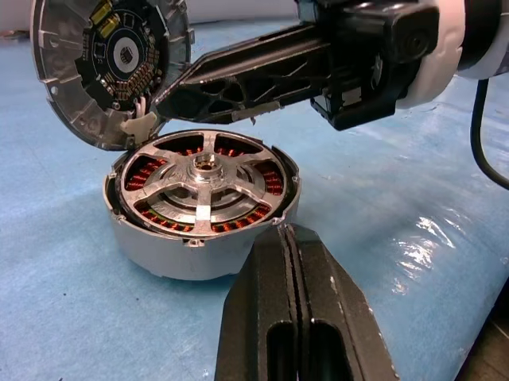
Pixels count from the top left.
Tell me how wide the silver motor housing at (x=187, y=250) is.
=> 8.8 centimetres.
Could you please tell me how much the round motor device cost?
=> I'm sorry, but I can't tell its price from the photo.
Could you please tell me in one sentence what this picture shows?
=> The picture shows an opened round device with a spoked metal motor inside, resting on a blue surface, with black robotic gripper parts nearby.
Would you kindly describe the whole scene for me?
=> A round, silver-grey device sits open on a shiny blue covering, revealing a spoked metal part with reddish copper-coloured windings beneath it. Its circular cover, which has a dark circuit board inside, is tilted up behind it. A black gripper reaches in from the bottom, and a black and white robotic arm extends from the upper right.
